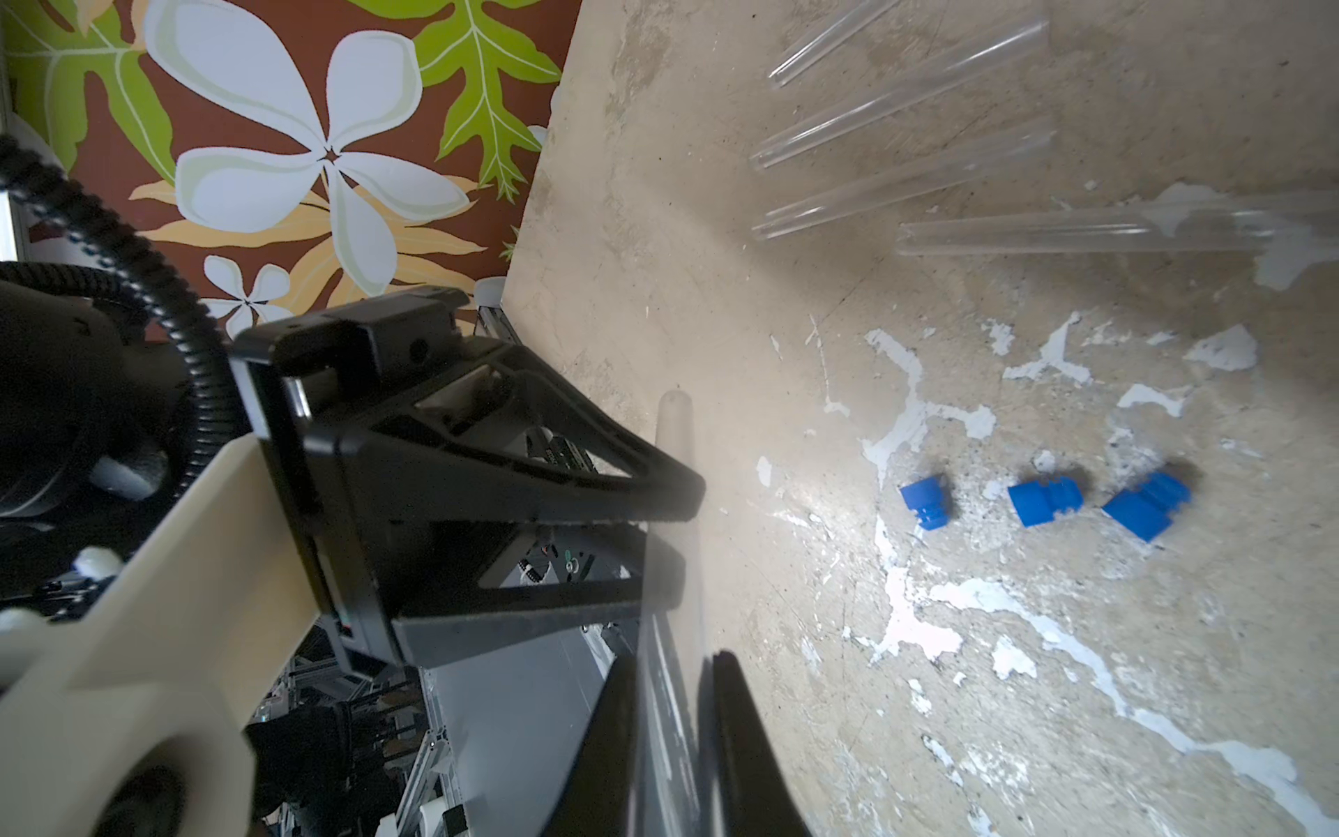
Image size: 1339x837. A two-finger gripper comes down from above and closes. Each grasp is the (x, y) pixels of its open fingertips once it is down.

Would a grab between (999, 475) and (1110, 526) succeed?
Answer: No

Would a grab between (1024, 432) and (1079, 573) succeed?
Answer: Yes

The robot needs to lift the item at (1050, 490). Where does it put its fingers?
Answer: [[1029, 450], [1073, 550]]

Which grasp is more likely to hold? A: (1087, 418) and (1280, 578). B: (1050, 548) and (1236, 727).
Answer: A

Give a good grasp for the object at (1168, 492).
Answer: [[1105, 573], [1200, 426]]

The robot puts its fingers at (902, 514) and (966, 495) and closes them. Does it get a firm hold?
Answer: Yes

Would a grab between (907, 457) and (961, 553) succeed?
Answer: Yes

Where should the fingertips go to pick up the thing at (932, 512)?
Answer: [[897, 516], [973, 489]]

